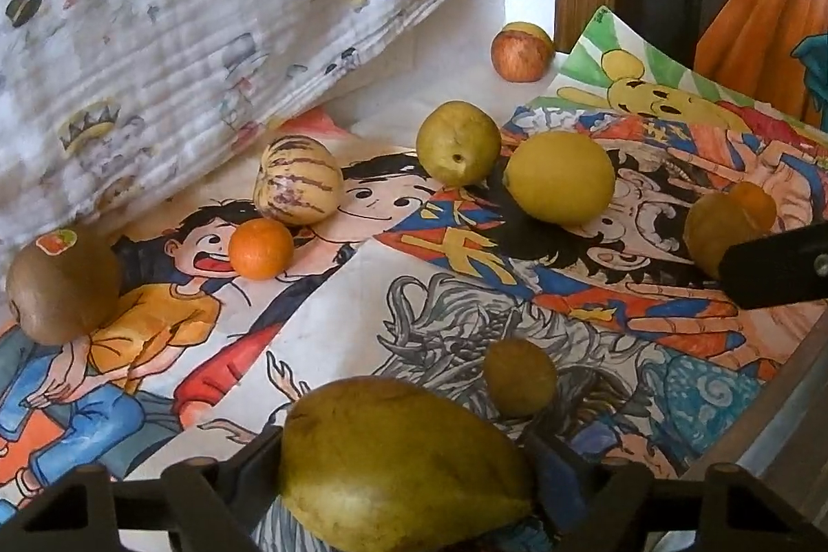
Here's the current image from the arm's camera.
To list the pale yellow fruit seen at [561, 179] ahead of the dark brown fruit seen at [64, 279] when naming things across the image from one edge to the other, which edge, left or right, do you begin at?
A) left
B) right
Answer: B) right
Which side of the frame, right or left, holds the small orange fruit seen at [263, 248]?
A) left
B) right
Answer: A) left
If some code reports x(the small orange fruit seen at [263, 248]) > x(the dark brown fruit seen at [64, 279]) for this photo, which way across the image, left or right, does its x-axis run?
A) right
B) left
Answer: A) right
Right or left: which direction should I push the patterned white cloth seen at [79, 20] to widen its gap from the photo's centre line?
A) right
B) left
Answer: B) left
